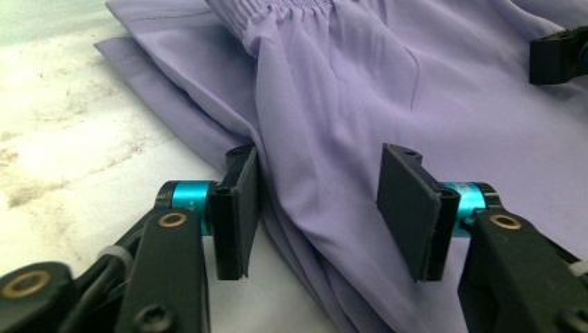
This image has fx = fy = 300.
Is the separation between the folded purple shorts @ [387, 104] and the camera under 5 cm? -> no
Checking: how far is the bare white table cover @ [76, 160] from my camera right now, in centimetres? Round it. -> Roughly 11 cm from the viewpoint.
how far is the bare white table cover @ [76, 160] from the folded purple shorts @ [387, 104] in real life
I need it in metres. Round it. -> I get 0.12 m.
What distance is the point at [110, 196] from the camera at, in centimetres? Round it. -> 10 cm.
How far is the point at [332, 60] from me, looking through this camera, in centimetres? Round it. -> It's roughly 12 cm from the lens.
